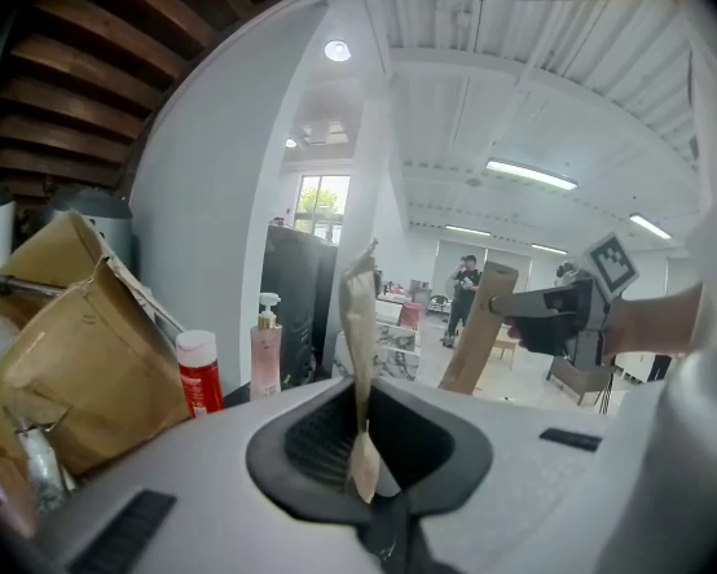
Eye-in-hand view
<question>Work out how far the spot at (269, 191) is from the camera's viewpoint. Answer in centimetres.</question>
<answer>around 66.1 centimetres</answer>
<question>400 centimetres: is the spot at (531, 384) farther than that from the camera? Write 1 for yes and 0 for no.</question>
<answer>0</answer>
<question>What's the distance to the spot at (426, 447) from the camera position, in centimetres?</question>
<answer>around 6.6 centimetres</answer>
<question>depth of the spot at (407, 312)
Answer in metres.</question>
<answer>around 3.829 metres</answer>
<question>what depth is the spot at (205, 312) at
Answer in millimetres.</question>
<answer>around 716 millimetres</answer>
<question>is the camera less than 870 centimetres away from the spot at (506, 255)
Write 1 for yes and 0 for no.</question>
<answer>1</answer>
